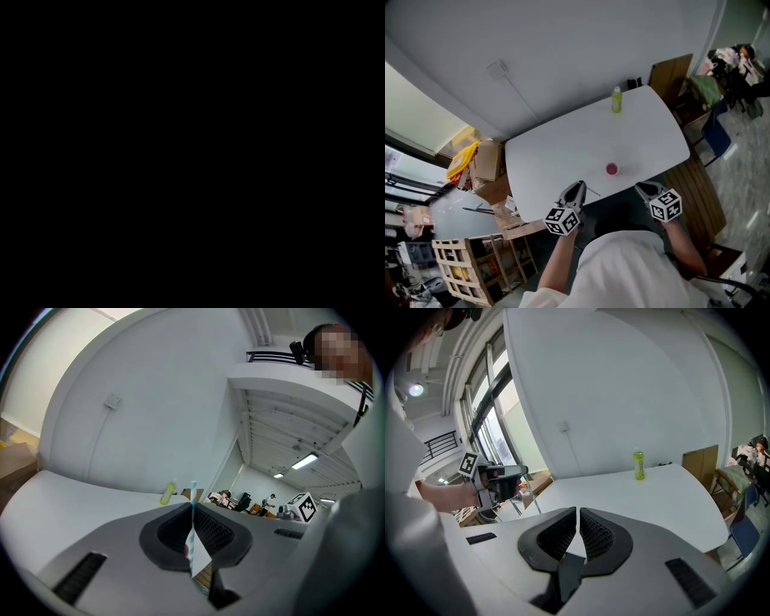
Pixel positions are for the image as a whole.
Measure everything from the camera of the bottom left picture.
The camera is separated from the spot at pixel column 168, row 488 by 587mm.
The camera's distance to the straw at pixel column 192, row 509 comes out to 99mm.
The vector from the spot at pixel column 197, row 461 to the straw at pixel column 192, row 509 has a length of 1045mm.
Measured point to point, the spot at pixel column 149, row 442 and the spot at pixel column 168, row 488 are 353mm apart.
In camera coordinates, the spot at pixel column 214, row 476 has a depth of 1796mm.
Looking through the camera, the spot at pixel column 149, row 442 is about 608mm away.
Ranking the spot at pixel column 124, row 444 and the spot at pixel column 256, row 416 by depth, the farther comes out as the spot at pixel column 256, row 416.
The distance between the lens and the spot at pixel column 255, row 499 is 4265mm.
